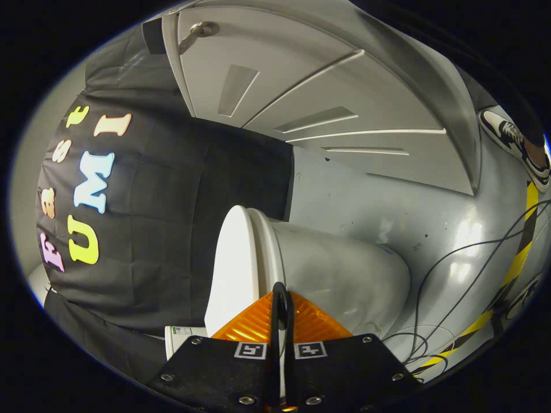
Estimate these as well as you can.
Query: From this vantage point, how far off is the floor near x=430, y=223 in metres? Tell me briefly.
Result: Its depth is about 0.332 meters.
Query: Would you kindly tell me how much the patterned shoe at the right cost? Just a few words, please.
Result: Can't tell from the photo.
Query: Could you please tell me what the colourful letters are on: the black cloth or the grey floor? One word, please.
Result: Cloth
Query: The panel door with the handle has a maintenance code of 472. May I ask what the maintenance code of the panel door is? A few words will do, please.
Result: It is 472.
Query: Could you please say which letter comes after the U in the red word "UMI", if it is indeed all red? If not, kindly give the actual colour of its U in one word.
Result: Yellow
Query: depth check: the door near x=315, y=85 beyond the black cloth wall near x=171, y=189?
Result: no
Query: how far away is pixel x=298, y=218 from the camera in this shot
(Unit: metres) Tell me briefly.
Result: It's 0.838 meters away.
